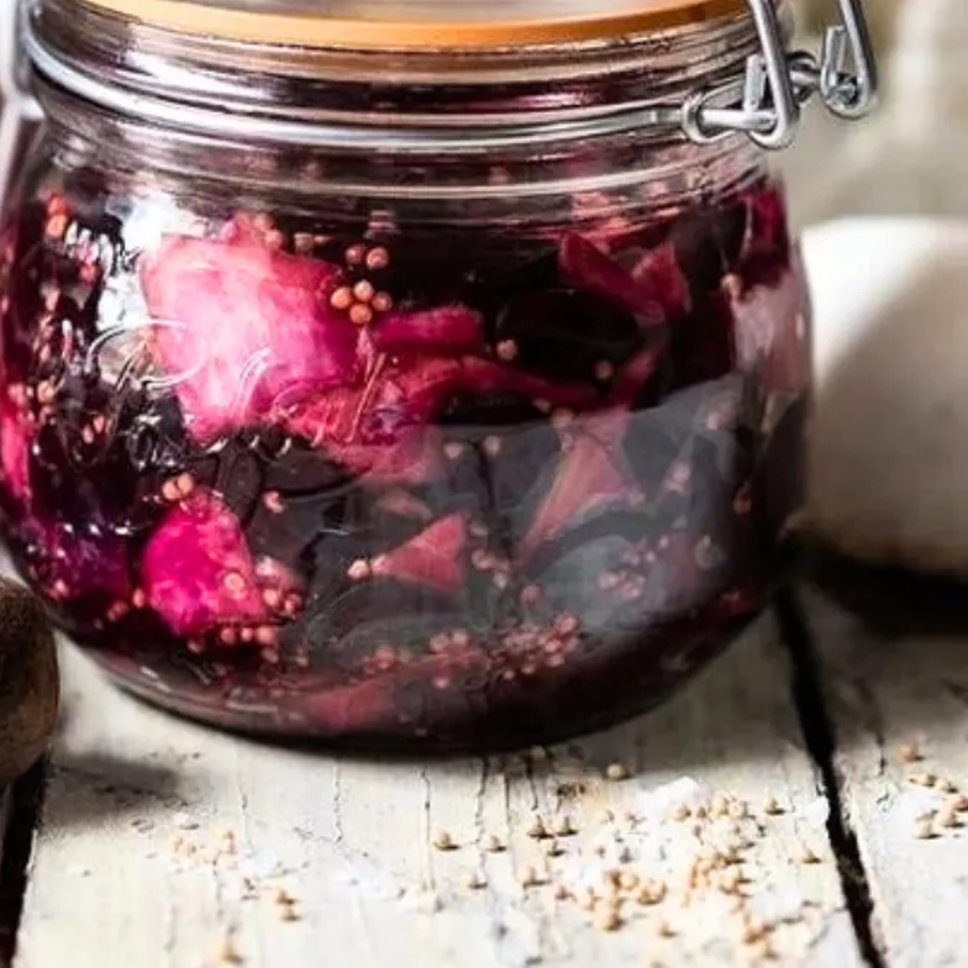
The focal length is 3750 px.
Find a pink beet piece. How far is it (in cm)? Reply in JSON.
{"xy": [244, 329], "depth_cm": 46.0}
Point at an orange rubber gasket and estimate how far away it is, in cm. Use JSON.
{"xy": [421, 31], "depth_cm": 45.2}
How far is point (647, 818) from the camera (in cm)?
47.4
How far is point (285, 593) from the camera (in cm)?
46.5
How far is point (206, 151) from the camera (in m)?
0.468
